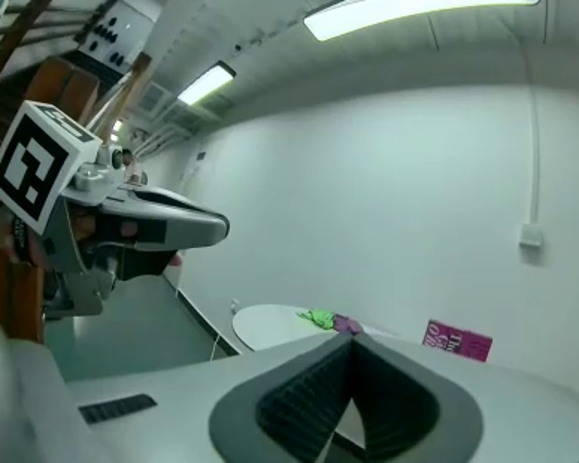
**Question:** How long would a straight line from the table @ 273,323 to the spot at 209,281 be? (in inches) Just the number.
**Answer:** 60.4

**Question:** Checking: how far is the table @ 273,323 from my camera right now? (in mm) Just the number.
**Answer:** 824

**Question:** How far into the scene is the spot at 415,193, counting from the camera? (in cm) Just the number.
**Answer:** 95.6

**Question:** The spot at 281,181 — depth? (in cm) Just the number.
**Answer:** 171.5

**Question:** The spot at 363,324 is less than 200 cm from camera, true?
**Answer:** yes

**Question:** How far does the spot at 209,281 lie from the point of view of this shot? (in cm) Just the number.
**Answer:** 218.0

